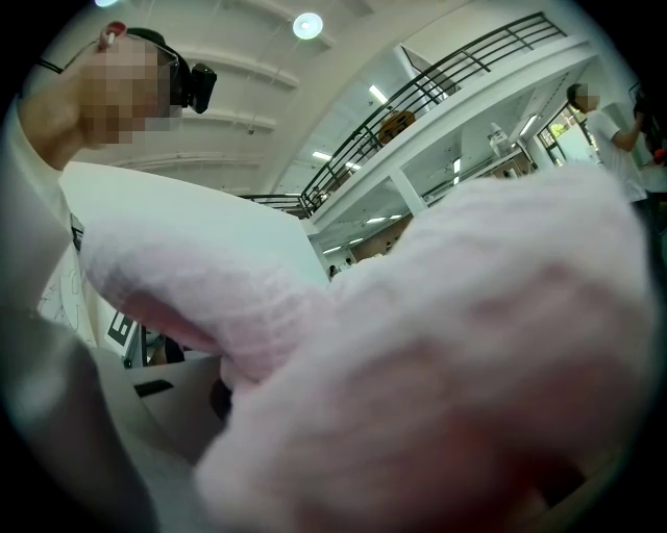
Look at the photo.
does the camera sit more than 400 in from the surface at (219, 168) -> no
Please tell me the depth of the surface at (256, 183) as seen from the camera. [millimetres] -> Depth: 5653 mm.
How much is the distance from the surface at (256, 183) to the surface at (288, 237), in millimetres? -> Approximately 5630 mm.
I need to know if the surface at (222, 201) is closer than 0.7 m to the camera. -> no
